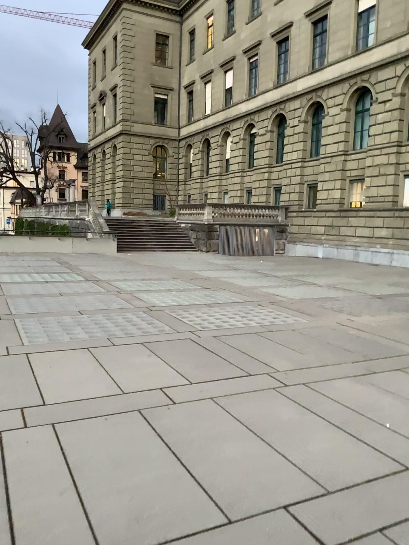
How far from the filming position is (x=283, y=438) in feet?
12.0

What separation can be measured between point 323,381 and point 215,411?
4.94ft

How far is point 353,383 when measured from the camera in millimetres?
4957

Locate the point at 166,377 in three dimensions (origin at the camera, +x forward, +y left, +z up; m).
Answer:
(4.88, 0.40, -1.19)

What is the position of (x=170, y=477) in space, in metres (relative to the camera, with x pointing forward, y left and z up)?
(3.02, 0.22, -1.41)

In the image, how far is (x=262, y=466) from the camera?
3.21 meters

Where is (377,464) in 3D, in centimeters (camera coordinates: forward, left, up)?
(332, -127, -145)

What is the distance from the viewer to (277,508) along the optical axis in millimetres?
2730

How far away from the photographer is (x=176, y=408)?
4121 millimetres

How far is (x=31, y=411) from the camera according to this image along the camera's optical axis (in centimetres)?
392

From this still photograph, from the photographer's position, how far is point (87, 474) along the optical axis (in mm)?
3004

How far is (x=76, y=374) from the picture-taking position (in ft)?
15.5

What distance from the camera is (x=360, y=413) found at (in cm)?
420

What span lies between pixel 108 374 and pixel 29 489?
2018 mm
